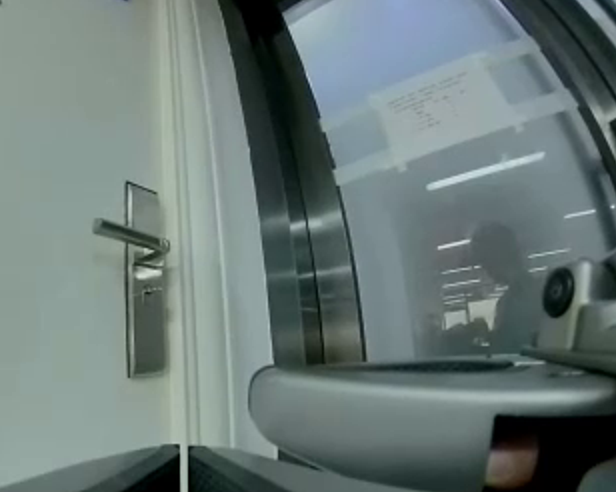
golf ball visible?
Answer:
No.
